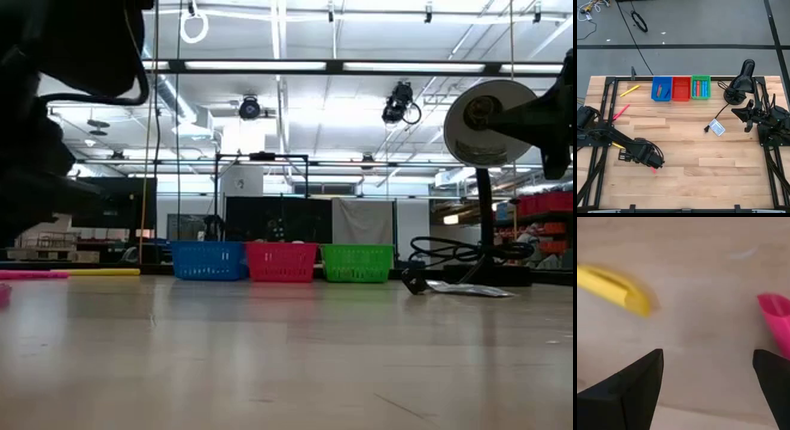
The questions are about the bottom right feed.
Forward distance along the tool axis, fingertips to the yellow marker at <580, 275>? 2.7 cm
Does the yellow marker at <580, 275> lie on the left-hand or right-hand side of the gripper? Left
